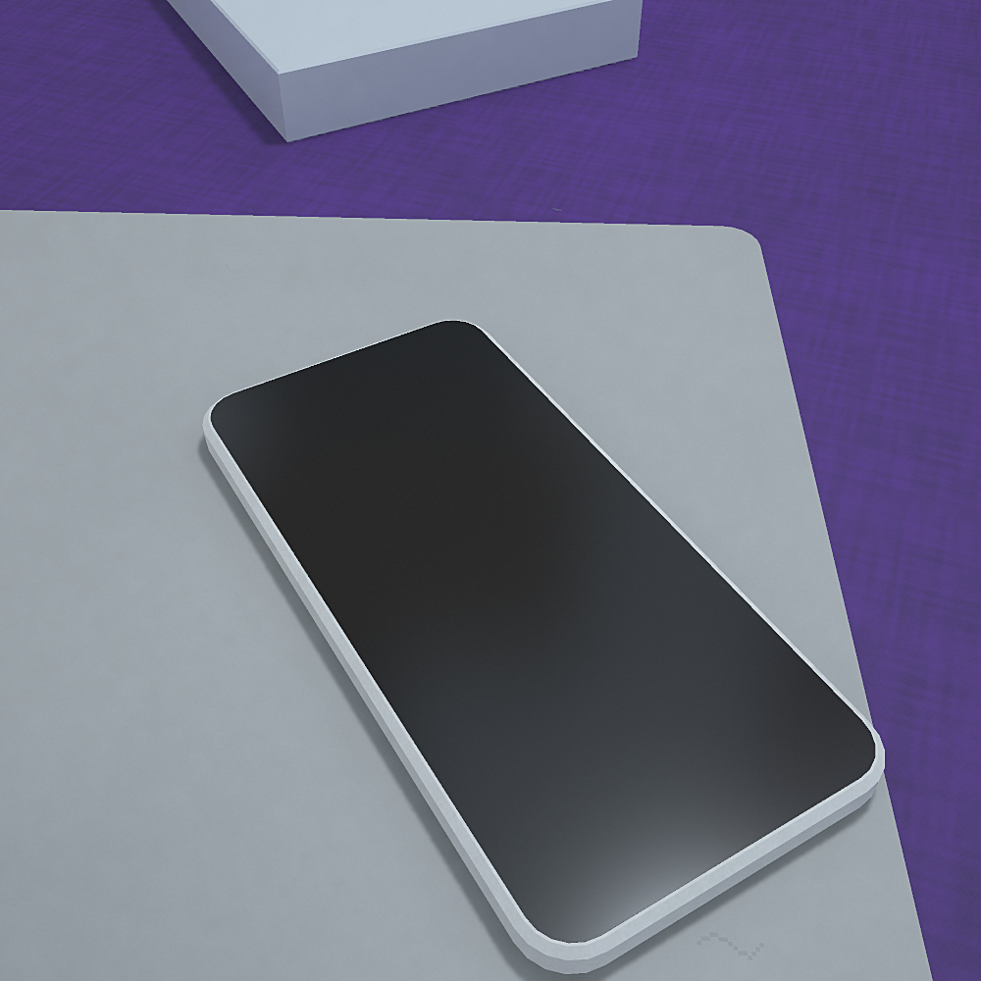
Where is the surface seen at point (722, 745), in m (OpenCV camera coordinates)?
(0.040, 0.044, 0.198)

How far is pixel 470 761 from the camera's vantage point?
0.195 meters

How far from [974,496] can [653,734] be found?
104mm

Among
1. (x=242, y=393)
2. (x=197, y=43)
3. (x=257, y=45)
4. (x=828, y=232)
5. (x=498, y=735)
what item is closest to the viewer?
(x=498, y=735)

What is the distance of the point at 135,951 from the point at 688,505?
5.50 inches

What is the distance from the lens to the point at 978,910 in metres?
0.185

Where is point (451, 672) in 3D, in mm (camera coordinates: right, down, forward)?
(-7, 33, 208)

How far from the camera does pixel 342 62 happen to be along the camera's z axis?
14.07 inches

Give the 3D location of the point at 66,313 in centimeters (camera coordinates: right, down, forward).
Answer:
(-11.1, -4.6, 30.0)

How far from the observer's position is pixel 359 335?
0.294 meters

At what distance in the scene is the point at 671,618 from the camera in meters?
0.217

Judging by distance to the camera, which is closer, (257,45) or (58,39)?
(257,45)

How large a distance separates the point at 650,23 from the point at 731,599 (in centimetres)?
29.1

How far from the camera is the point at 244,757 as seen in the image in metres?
0.205

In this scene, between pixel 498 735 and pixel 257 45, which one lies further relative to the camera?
pixel 257 45

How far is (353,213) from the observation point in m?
0.336

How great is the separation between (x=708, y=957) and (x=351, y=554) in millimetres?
100

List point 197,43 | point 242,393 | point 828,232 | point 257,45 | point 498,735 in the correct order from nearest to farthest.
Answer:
point 498,735, point 242,393, point 828,232, point 257,45, point 197,43

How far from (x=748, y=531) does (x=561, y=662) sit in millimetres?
59

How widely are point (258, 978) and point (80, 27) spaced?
1.226ft

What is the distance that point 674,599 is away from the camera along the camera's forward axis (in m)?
0.221

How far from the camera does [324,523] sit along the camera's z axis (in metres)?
0.235

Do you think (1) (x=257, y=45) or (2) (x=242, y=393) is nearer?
(2) (x=242, y=393)
